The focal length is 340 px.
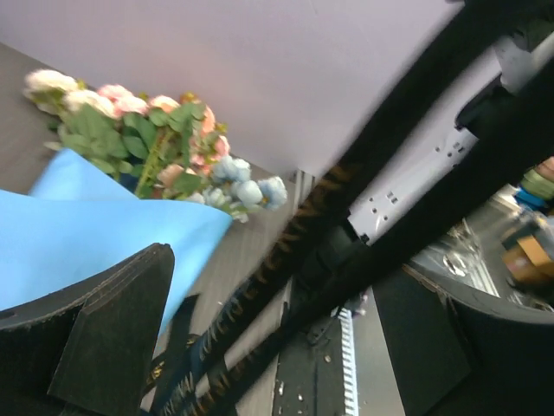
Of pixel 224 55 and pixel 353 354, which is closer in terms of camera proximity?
pixel 353 354

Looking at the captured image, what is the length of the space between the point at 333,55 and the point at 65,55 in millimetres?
527

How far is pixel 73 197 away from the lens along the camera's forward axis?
0.411 metres

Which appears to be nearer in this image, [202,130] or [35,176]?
[35,176]

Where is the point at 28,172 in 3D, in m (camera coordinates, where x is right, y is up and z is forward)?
(-0.351, 0.053, 0.471)

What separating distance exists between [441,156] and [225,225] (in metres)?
0.308

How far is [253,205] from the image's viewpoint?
21.26 inches

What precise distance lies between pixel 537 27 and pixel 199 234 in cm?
38.9

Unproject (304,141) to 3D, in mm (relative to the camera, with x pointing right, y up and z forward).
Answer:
(59, 151, 755)

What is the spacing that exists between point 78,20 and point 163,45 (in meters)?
0.159

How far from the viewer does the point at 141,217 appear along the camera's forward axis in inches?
15.59

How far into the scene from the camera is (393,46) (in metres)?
0.604

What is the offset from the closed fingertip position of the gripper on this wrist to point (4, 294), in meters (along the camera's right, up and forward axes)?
(-0.258, -0.062, 0.172)

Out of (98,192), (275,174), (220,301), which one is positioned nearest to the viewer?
(98,192)

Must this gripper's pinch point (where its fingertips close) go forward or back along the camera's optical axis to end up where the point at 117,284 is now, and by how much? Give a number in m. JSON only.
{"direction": "back", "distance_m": 0.052}

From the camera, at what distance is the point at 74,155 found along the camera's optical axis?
0.443m

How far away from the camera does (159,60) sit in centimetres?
65.8

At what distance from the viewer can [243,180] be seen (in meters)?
0.536

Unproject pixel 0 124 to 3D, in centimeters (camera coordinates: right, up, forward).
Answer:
(-41.6, 12.8, 50.4)

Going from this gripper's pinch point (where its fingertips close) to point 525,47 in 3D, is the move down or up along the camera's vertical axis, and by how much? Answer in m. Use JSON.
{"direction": "up", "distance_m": 0.141}

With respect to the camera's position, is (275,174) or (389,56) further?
(275,174)

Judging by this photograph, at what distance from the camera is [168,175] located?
529 millimetres

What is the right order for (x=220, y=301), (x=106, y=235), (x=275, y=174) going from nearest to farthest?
(x=106, y=235), (x=220, y=301), (x=275, y=174)

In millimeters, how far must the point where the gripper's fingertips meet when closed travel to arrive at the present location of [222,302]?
356

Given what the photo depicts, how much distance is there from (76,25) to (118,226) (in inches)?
18.96

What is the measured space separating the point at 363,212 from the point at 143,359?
403mm

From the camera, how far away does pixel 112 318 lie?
0.094 meters
